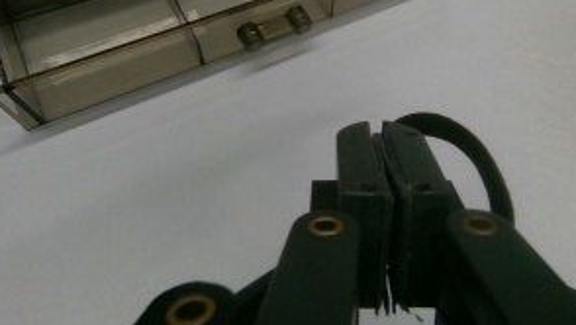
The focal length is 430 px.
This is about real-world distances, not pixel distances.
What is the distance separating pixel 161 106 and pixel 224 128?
31 mm

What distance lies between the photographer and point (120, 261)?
0.171 m

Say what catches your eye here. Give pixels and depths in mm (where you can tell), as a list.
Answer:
- black ring (471,155)
- small handle (273,24): 199 mm

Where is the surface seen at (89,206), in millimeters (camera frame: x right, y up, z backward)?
(-79, -17, -180)

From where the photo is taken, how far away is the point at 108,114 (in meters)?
0.198

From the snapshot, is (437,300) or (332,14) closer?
(437,300)

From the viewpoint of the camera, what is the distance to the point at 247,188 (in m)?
0.183

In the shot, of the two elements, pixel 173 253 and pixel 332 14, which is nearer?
pixel 173 253

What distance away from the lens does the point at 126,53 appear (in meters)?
0.176

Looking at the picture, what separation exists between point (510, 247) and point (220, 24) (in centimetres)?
15.6

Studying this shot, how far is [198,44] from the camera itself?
19.2 centimetres

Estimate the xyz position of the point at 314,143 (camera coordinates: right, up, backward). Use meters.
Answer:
(0.012, 0.009, -0.193)

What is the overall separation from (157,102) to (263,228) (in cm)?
7.7

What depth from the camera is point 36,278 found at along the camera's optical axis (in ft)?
0.553

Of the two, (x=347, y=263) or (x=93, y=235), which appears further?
(x=93, y=235)

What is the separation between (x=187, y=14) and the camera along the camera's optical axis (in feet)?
0.732

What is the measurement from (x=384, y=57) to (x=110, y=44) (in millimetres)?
136

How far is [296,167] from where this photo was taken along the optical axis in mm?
187
